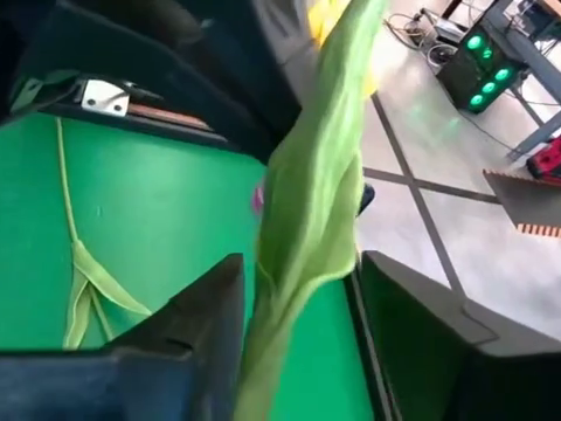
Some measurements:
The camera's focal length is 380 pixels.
### How far would I have to move to get from the point at [463, 67] to the point at [104, 50] in a straight line? Measure in feet.
11.2

### What is the distance between the camera and the point at [549, 139]? Measure in feet.
9.1

### Give me the range from the camera to the point at [389, 74]. Measure in feet.
9.5

### Less than 0.4 feet between the lens and the point at [104, 50]?
yes

### How far off is the point at [43, 114] from whoever took this picture? Measure in feet.
1.4

### If you measured from the camera, would the point at [463, 67] or the point at [194, 381] be closer?
point at [194, 381]

### What's the spatial distance between the point at [389, 74] and the point at [194, 381]? Measure in feet.
10.3

### Range to the point at [538, 111]? Measure in feet.
10.3

